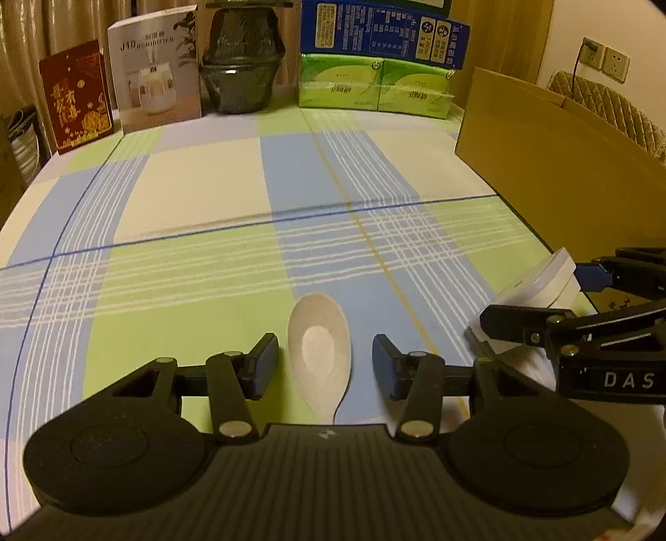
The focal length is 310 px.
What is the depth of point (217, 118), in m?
0.415
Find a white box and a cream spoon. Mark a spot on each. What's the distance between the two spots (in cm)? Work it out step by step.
White box: at (537, 283), depth ~ 13.0 cm
Cream spoon: at (321, 346), depth ~ 15.5 cm
Gap across the image ~ 11.3 cm
Depth gap = 15.5 - 13.0 = 2.5 cm
Total distance = sqrt(gap across the image**2 + depth gap**2) = sqrt(11.3**2 + 2.5**2) = 11.6 cm
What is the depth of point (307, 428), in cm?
6.1
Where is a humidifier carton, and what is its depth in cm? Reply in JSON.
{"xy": [154, 71], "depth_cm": 33.1}
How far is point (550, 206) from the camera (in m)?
0.243
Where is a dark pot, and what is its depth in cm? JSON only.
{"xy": [242, 63], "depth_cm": 35.7}
